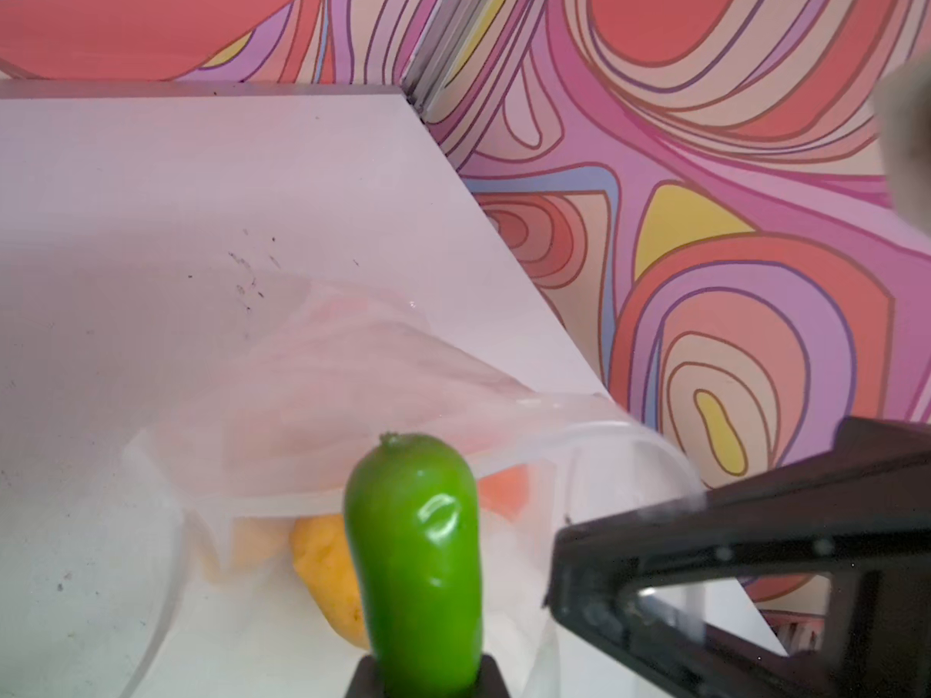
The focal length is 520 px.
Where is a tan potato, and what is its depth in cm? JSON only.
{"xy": [317, 539], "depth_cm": 24.9}
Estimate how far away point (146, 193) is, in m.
0.38
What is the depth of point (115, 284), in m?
0.34
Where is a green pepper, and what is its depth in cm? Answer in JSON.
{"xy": [410, 490], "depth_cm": 7.6}
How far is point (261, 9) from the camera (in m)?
0.46
